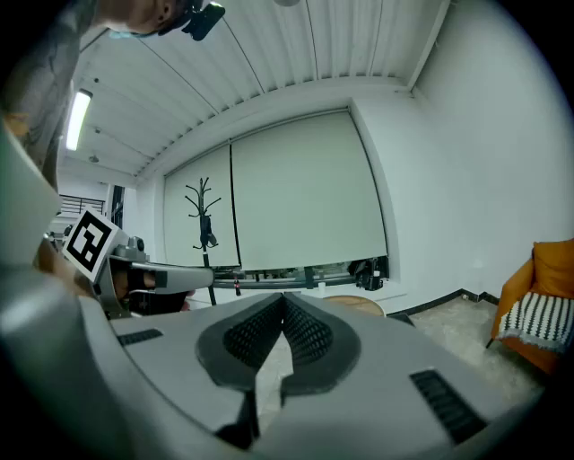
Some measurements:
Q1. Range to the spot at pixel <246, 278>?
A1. Along the camera's viewing axis, the spot at pixel <246, 278> is 1.99 m out.

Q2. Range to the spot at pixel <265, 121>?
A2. Along the camera's viewing axis, the spot at pixel <265, 121> is 1.57 m out.

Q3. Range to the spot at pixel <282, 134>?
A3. Along the camera's viewing axis, the spot at pixel <282, 134> is 1.57 m out.

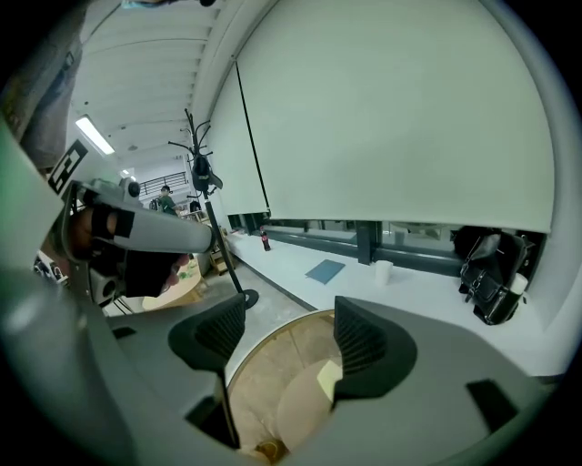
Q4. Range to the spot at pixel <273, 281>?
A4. Along the camera's viewing axis, the spot at pixel <273, 281> is 1.27 m out.

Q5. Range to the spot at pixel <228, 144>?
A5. Along the camera's viewing axis, the spot at pixel <228, 144> is 1.50 m out.

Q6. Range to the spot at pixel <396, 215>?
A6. Along the camera's viewing axis, the spot at pixel <396, 215> is 0.49 m out.

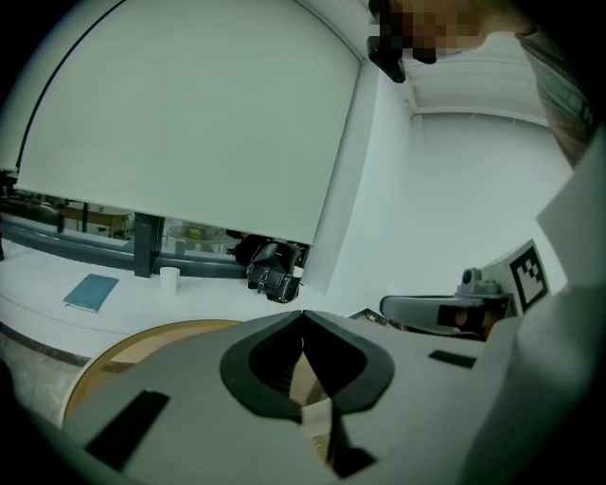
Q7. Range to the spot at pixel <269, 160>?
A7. Along the camera's viewing axis, the spot at pixel <269, 160> is 0.61 m out.

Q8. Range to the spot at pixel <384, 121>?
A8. Along the camera's viewing axis, the spot at pixel <384, 121> is 0.82 m out.

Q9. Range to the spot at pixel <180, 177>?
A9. Along the camera's viewing axis, the spot at pixel <180, 177> is 0.41 m out.

